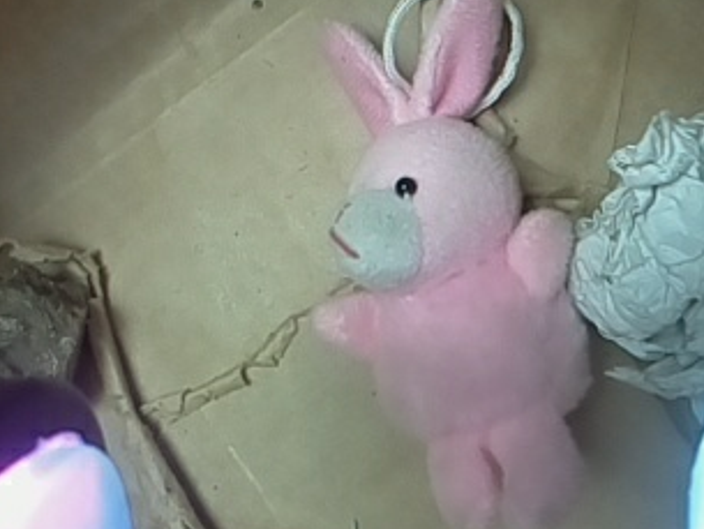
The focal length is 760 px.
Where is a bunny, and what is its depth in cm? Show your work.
Pixel: (467, 326)
Edge pixels: (345, 273), (571, 242)
Span in the image = √((571 − 345)² + (273 − 242)²) = 228 px
Physical span ≈ 4.3 cm
Depth = focal length × physical span / span in the image = 760 × 4.3 / 228 = 14.3 cm
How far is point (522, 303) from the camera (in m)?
0.14
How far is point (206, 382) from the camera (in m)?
0.18
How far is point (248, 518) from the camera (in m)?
0.17
